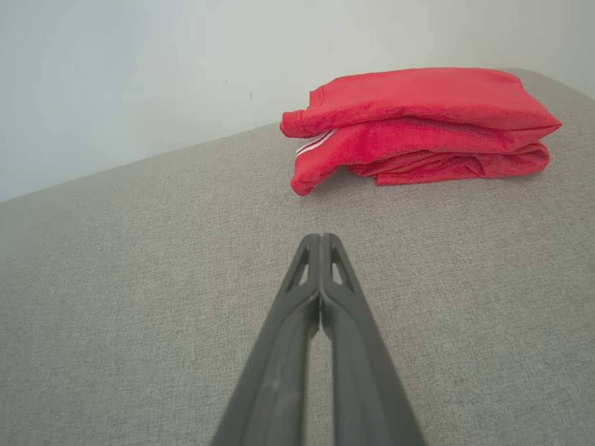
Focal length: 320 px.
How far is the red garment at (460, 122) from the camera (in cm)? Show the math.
Real size ≈ 18.9 cm
Endpoints: (303, 137), (550, 114)
Apparent size = √((550 - 303)² + (137 - 114)²) = 248 px
Depth = focal length · real size / apparent size = 320 · 18.9 / 248 = 24.4 cm
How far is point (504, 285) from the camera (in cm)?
20.1
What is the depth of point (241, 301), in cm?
22.6
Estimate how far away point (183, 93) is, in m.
0.564
